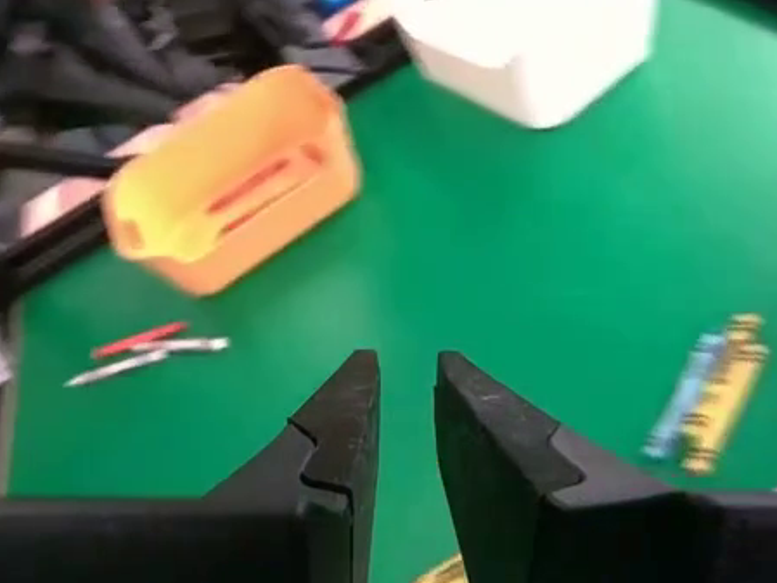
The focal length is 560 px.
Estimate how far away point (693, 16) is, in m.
0.462
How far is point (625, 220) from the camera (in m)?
0.373
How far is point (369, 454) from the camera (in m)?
0.074
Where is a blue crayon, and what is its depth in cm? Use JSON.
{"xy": [706, 352], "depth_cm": 29.8}
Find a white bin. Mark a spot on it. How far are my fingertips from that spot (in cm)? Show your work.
Where the fingertips would meet: pixel (418, 382), depth ≈ 10.9 cm
White bin: pixel (526, 42), depth ≈ 39.9 cm
Ahead = object depth − fingertip depth = 39.9 − 10.9 = 29.0 cm
Right of the fingertips ≈ 10.6 cm
Down from the fingertips ≈ -19.3 cm
Distance = √(ahead² + right² + down²) = √(29.0² + 10.6² + (-19.3)²) = 36.4 cm
